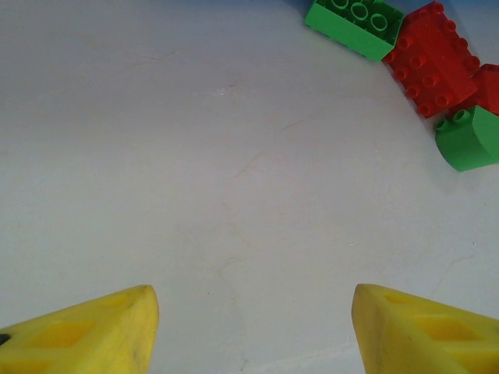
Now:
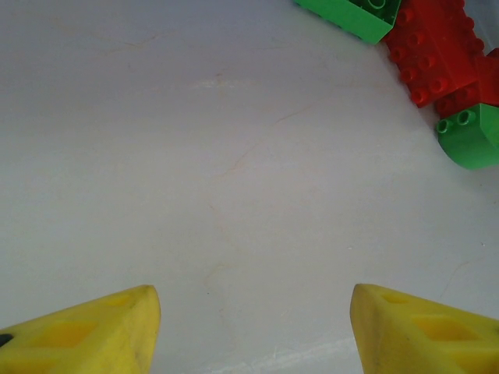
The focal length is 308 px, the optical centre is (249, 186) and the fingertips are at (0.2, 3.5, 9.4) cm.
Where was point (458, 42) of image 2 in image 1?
[456, 60]
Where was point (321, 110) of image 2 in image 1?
[327, 120]
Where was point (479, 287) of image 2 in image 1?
[470, 283]
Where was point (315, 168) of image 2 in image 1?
[320, 172]
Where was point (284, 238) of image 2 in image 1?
[292, 235]
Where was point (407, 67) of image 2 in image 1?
[412, 85]
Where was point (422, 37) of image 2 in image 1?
[424, 60]
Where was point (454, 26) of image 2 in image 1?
[450, 47]
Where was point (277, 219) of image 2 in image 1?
[284, 218]
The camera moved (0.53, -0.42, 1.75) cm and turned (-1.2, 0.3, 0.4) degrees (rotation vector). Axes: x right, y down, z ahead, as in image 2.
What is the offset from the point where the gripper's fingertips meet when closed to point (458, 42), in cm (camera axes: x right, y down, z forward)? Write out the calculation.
In image 1: (456, 60)
Lens distortion: small
Corrected for the turn = (456, 60) rotated by (1.2, -0.3, -0.4) degrees = (455, 51)
Shift in y = 51 - 42 = 9 px, too small to triangulate
Estimated depth: about 19.0 cm
Right of the camera: about 13.1 cm
Down from the camera: about -9.0 cm
From the fingertips = (right, down, depth) - fingertips = (13.1, -9.0, 19.0) - (0.2, 3.5, 9.4) = (12.9, -12.5, 9.6) cm
Between the fingers? no
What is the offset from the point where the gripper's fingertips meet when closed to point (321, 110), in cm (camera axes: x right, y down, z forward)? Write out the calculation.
In image 1: (327, 120)
Lens distortion: small
Corrected for the turn = (327, 120) rotated by (1.2, -0.3, -0.4) degrees = (325, 113)
Shift in x = 325 - 321 = 4 px, too small to triangulate
Estimated depth: about 19.5 cm
Right of the camera = (x - centre x) * depth / focal length = (321 - 249) * 19.5 / 308 = 4.6 cm
Down from the camera = (y - centre y) * depth / focal length = (110 - 186) * 19.5 / 308 = -4.8 cm
From the fingertips = (right, down, depth) - fingertips = (4.6, -4.8, 19.5) - (0.2, 3.5, 9.4) = (4.4, -8.3, 10.1) cm
Between the fingers? no
